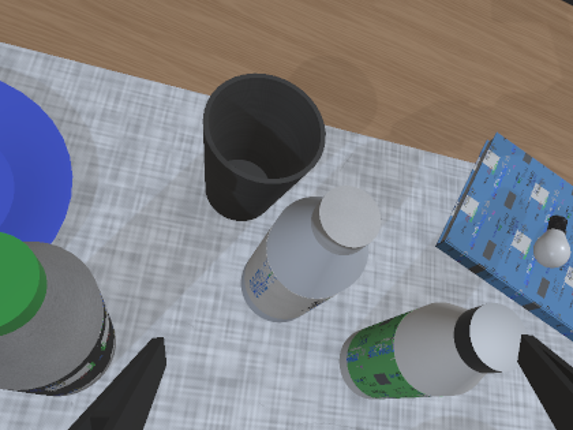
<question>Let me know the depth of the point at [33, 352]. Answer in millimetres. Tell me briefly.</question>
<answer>180 millimetres from the camera.</answer>
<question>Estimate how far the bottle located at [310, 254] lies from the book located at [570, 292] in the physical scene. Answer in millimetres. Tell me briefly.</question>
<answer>Estimated: 270 millimetres.</answer>
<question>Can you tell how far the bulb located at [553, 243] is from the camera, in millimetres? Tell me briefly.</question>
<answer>Roughly 379 millimetres.</answer>
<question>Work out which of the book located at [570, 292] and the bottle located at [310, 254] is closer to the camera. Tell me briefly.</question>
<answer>The bottle, it seems.</answer>
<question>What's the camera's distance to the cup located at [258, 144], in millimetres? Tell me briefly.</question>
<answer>Somewhere near 358 millimetres.</answer>
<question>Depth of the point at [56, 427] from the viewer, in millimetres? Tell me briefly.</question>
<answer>Looks like 295 millimetres.</answer>
